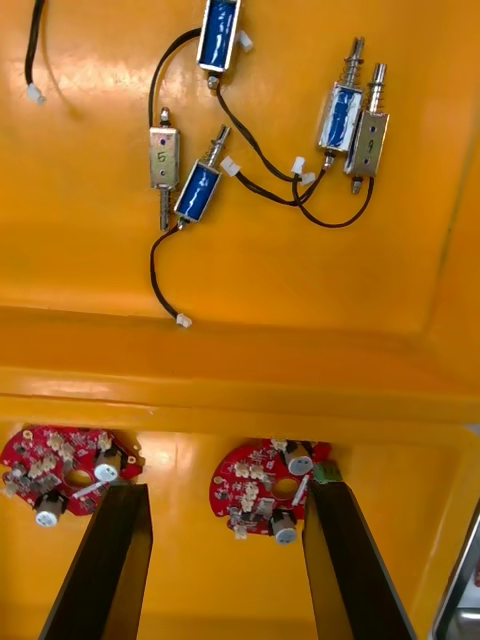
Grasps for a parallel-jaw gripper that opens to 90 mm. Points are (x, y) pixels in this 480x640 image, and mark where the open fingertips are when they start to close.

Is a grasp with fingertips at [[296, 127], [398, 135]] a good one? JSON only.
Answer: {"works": true}

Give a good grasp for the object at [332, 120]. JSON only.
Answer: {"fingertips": [[295, 125], [400, 129]]}

